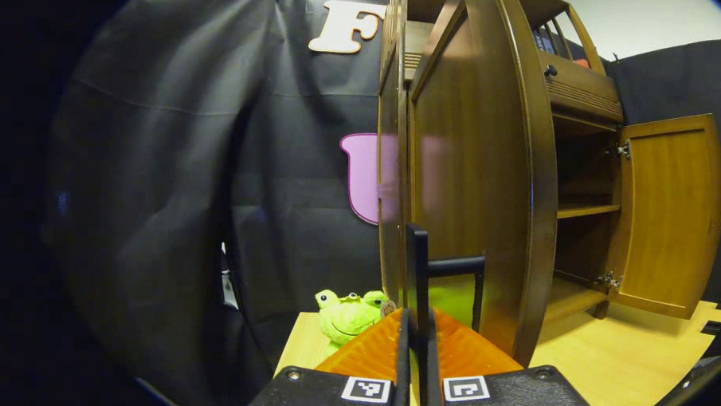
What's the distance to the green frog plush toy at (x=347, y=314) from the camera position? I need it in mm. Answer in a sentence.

From the viewpoint of this photo, the green frog plush toy at (x=347, y=314) is 415 millimeters away.

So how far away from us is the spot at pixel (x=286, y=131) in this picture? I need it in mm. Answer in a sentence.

The camera is separated from the spot at pixel (x=286, y=131) by 683 millimeters.

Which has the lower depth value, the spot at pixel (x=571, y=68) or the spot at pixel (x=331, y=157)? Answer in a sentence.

Of the spot at pixel (x=571, y=68) and the spot at pixel (x=331, y=157), the camera is closer to the spot at pixel (x=571, y=68).

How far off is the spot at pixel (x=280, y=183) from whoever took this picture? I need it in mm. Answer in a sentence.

Seen from the camera, the spot at pixel (x=280, y=183) lies at a depth of 690 millimeters.

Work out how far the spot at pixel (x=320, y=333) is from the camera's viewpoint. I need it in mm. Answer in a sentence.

The range from the camera to the spot at pixel (x=320, y=333) is 593 millimeters.

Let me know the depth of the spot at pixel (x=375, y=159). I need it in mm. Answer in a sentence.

The range from the camera to the spot at pixel (x=375, y=159) is 682 millimeters.

